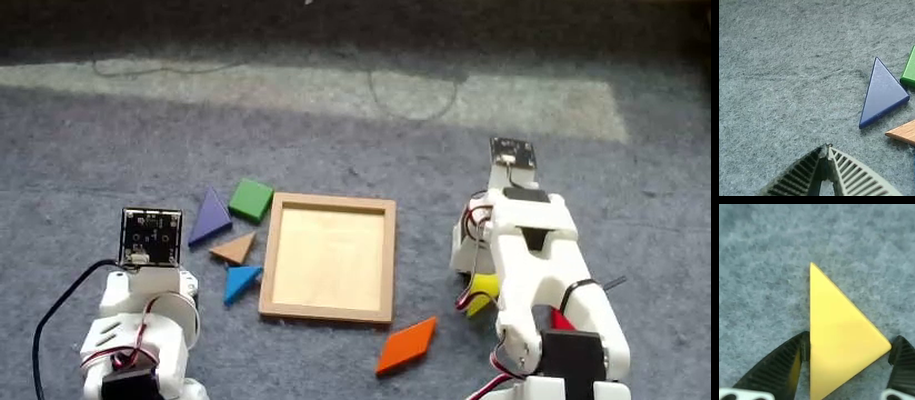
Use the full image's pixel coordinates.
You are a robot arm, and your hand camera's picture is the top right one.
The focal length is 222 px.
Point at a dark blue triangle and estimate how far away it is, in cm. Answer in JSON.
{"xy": [882, 96], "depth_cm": 17.5}
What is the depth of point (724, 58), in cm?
23.8
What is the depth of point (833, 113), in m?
0.19
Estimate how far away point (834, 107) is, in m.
0.19
